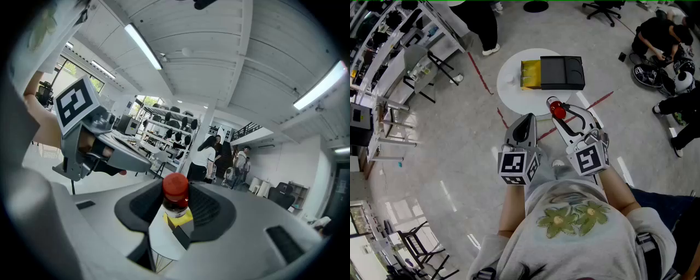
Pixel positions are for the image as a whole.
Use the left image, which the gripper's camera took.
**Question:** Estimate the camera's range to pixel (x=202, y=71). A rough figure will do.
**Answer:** approximately 1.6 m

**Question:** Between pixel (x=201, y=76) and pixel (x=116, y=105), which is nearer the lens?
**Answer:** pixel (x=201, y=76)

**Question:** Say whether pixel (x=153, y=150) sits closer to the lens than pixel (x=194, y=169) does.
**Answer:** no

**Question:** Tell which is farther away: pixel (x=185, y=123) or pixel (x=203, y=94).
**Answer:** pixel (x=203, y=94)

